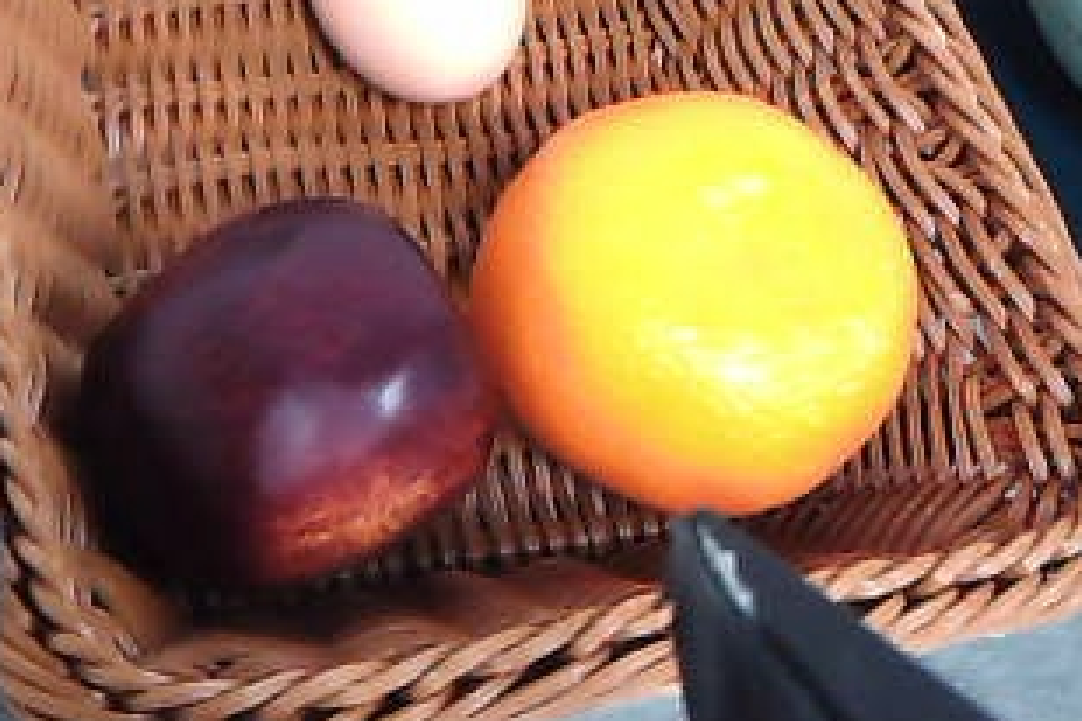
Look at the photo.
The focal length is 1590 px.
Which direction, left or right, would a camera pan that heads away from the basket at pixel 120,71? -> right
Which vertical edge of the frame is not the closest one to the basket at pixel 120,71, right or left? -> right
